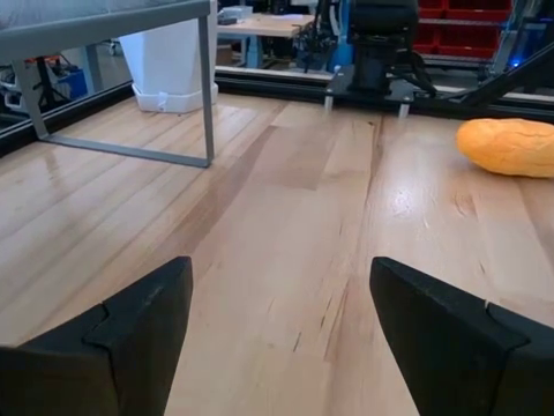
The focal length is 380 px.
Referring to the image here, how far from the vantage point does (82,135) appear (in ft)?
1.458

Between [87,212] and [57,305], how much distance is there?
107mm

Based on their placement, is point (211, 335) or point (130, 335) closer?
point (130, 335)

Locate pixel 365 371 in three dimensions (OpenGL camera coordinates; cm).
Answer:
(4.5, -8.5, -19.6)

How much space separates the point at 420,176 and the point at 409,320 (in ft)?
1.071

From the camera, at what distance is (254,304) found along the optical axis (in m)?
0.230

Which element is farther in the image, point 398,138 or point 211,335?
point 398,138

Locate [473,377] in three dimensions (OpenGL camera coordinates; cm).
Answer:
(3.5, -3.0, -6.8)

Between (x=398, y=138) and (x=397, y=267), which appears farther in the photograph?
(x=398, y=138)

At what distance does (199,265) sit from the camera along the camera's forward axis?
0.257m

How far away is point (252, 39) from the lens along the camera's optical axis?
6.236 ft

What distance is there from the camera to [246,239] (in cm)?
28.4

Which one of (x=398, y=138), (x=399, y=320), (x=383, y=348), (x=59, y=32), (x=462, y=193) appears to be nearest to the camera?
(x=399, y=320)

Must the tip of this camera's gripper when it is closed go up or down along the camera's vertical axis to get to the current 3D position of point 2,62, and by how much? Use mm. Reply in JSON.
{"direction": "up", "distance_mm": 82}

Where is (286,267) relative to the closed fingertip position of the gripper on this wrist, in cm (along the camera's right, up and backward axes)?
(0.4, -2.1, -15.1)

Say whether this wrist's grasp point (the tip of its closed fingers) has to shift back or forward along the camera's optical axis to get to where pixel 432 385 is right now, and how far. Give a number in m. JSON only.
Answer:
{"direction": "back", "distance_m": 0.030}

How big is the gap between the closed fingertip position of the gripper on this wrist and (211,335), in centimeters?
11.8

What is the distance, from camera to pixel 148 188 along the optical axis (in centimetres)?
34.2

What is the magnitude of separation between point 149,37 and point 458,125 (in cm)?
42.5

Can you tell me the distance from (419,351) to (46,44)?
0.199 metres

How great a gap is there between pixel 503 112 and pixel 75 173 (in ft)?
1.767

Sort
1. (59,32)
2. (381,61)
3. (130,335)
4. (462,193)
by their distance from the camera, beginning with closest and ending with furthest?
(130,335) < (59,32) < (462,193) < (381,61)

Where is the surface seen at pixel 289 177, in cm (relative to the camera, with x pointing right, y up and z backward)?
(1.1, 3.0, -37.4)

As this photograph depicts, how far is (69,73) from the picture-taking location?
297.6cm

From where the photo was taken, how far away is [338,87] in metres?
0.572

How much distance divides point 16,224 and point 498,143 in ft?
1.429

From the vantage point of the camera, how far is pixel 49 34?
17.1 cm
